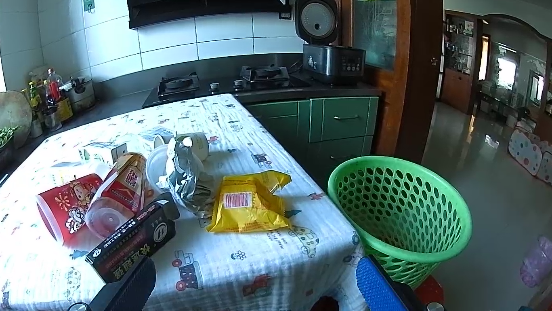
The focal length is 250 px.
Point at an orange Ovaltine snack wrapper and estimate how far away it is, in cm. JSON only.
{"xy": [246, 205], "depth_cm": 28.7}
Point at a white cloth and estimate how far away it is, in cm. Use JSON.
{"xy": [264, 280], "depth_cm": 25.8}
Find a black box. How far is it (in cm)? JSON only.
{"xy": [143, 234], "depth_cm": 25.8}
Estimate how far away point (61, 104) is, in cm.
88.6
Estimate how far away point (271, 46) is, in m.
1.327
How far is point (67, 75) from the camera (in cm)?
106.7
